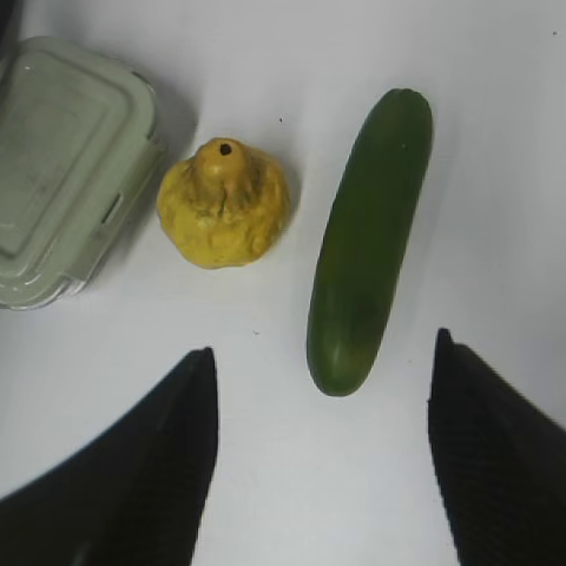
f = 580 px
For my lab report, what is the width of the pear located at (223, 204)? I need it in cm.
7.1 cm
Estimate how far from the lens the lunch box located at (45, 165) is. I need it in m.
0.307 m
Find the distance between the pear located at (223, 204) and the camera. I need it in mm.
290 mm
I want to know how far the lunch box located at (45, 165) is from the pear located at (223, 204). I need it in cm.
10.0 cm
